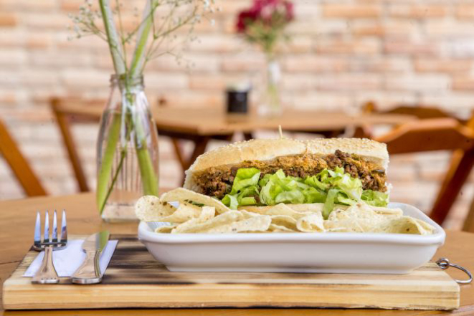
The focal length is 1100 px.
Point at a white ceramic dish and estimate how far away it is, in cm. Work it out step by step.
Position in the image: (295, 250)
Edge pixels: (151, 252), (444, 241)
Size in the image = √((444 − 151)² + (252 − 241)²) = 293 px
Physical size ≈ 22.1 cm
Depth = focal length × physical size / size in the image = 1100 × 22.1 / 293 = 83.0 cm
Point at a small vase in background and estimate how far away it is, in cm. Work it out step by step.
Position in the image: (125, 151)
Edge pixels: (121, 220), (130, 79)
Size in the image = √((130 − 121)² + (220 − 79)²) = 141 px
Physical size ≈ 13.6 cm
Depth = focal length × physical size / size in the image = 1100 × 13.6 / 141 = 106.1 cm
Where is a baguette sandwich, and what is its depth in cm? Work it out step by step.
Position in the image: (293, 173)
Edge pixels: (186, 175), (385, 171)
Size in the image = √((385 − 186)² + (175 − 171)²) = 199 px
Physical size ≈ 18.1 cm
Depth = focal length × physical size / size in the image = 1100 × 18.1 / 199 = 100.1 cm
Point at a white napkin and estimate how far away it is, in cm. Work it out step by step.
Position in the image: (72, 259)
Edge pixels: (24, 272), (115, 249)
Size in the image = √((115 − 24)² + (272 − 249)²) = 94 px
Physical size ≈ 7.4 cm
Depth = focal length × physical size / size in the image = 1100 × 7.4 / 94 = 86.6 cm
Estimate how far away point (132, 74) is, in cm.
105.2
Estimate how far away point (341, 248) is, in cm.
82.5
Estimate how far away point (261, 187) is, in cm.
98.7
